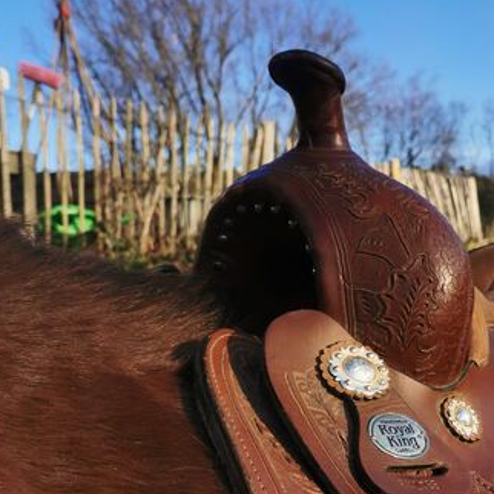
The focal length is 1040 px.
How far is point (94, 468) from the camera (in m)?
0.585
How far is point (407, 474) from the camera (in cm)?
61.8
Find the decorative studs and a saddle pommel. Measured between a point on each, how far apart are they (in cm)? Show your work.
Decorative studs: at (355, 370), depth ~ 64.4 cm
Saddle pommel: at (341, 240), depth ~ 66.8 cm
Gap in the image plane ~ 8.3 cm
Depth gap = 66.8 - 64.4 = 2.4 cm
Straight-line distance = sqrt(gap in the image plane**2 + depth gap**2) = sqrt(8.3**2 + 2.4**2) = 8.6 cm
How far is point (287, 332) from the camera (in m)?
0.647
